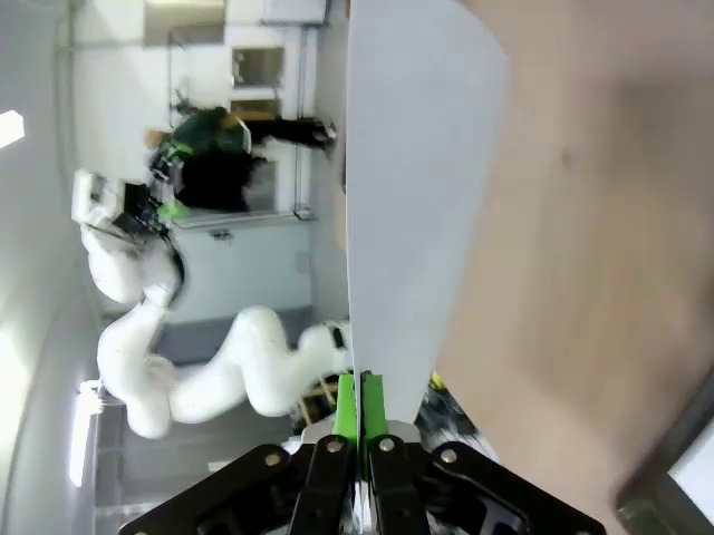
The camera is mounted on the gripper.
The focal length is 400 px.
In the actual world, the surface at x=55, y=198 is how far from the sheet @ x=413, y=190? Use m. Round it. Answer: They're about 4.25 m apart.
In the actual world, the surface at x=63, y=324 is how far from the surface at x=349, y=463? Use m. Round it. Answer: They're about 4.11 m apart.
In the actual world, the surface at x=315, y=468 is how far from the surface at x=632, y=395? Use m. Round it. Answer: They're about 0.30 m apart.
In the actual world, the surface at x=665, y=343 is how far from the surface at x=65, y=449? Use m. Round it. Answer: They're about 3.76 m apart.
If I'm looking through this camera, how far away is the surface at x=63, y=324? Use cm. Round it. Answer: The depth is 308 cm.
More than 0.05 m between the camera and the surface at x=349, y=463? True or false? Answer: True.
